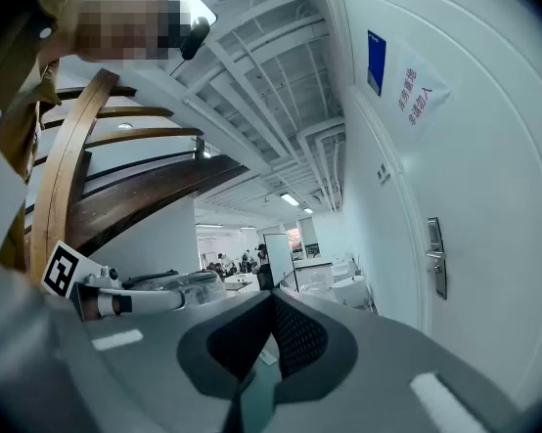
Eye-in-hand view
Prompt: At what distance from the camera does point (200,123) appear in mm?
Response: Approx. 1157 millimetres.

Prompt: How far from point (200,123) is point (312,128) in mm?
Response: Approx. 1087 millimetres.

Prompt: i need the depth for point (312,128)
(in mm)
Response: Approx. 1367 millimetres.

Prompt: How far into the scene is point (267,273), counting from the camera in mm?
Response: Approx. 2605 millimetres.

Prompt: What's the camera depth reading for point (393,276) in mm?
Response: Approx. 1005 millimetres.

